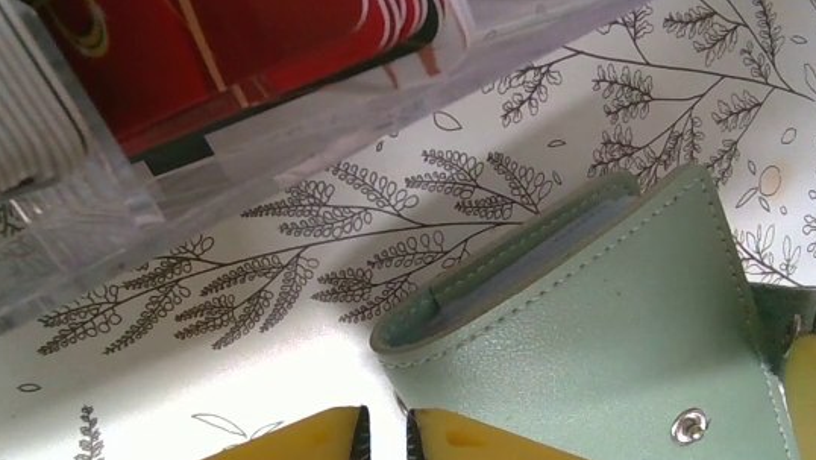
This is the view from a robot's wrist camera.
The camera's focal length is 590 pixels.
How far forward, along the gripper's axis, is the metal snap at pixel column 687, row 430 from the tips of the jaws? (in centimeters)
2.2 cm.
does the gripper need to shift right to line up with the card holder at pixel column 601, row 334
Yes.
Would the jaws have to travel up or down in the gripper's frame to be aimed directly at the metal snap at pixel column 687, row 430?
Down.
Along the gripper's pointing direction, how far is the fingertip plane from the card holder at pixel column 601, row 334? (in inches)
0.9 in.
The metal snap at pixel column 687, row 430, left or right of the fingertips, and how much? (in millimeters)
Right 63 mm.
